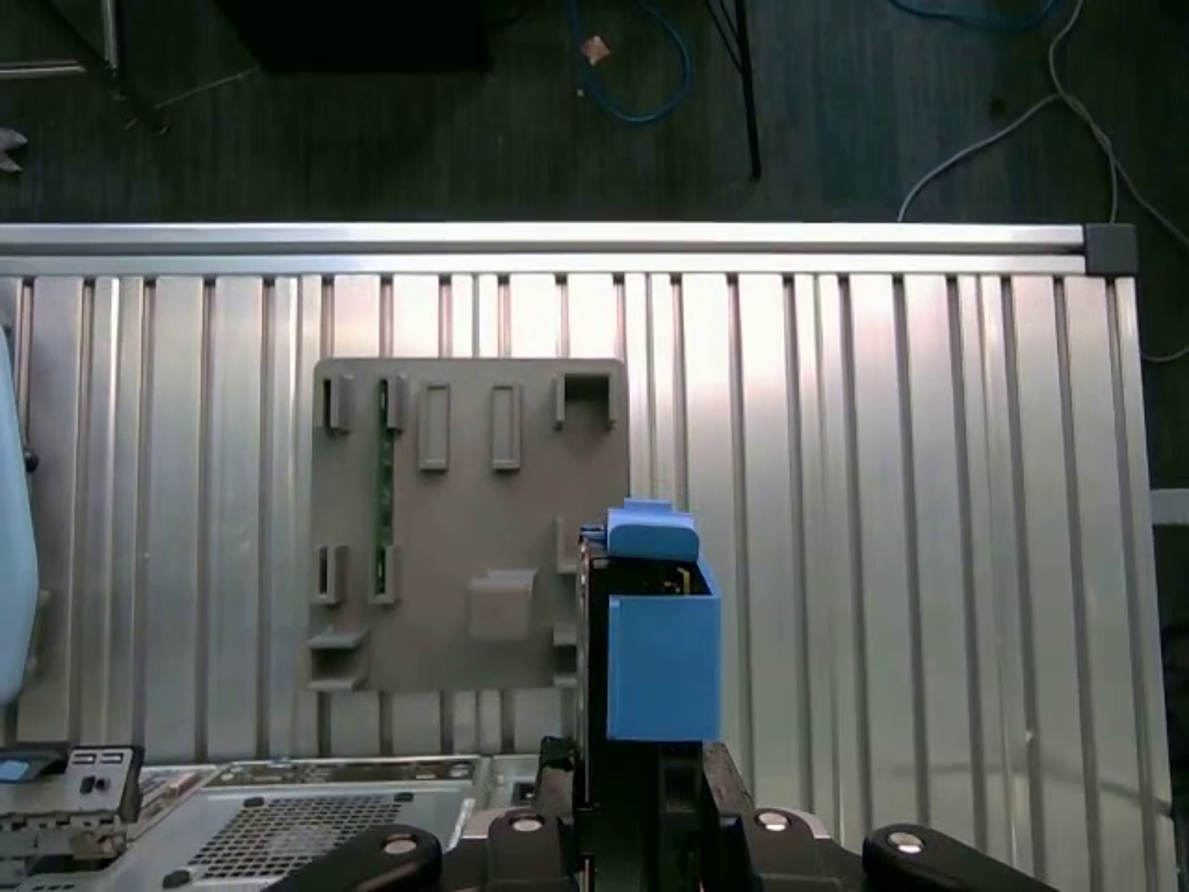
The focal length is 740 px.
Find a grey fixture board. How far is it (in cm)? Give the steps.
Pixel: (465, 469)
Edge pixels: (468, 359), (468, 688)
Span in pixels = 688 - 359 = 329 px
Real span ≈ 21.5 cm
Depth = focal length · real span / span in pixels = 740 · 21.5 / 329 = 48.4 cm
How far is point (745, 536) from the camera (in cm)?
50.0
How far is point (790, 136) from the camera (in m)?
1.376
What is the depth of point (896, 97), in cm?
139.9
